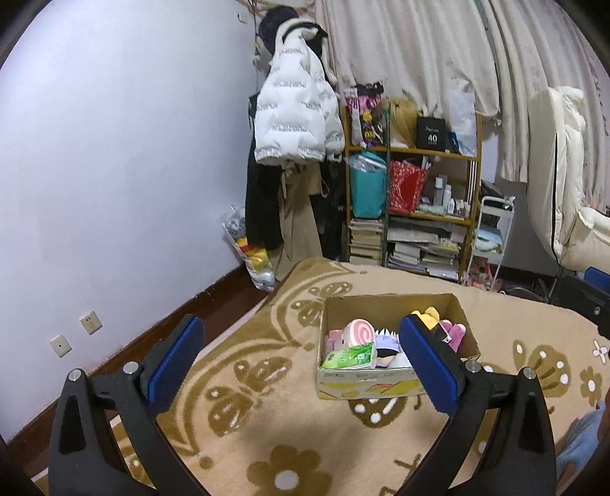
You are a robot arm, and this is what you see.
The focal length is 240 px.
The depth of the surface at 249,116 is 109.1cm.
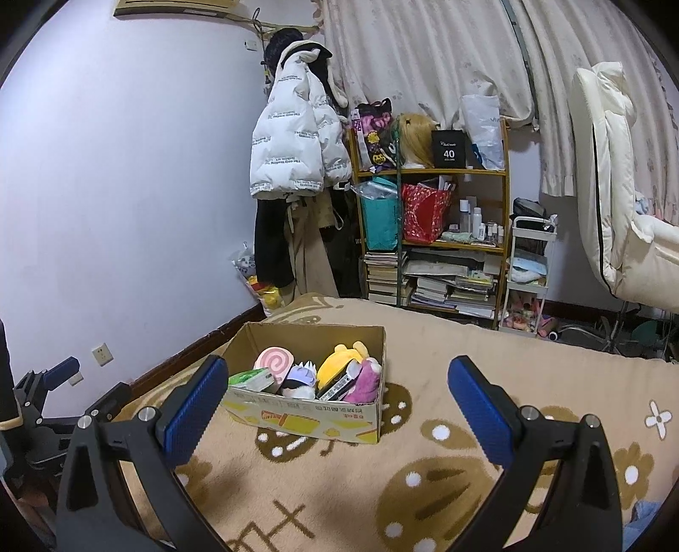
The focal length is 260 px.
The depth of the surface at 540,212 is 78.5cm.
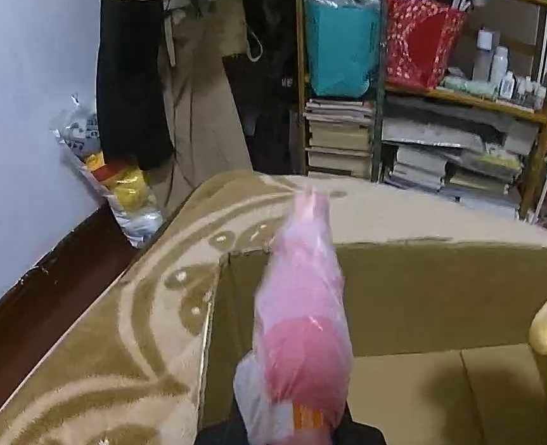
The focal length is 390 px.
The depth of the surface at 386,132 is 100.8cm.
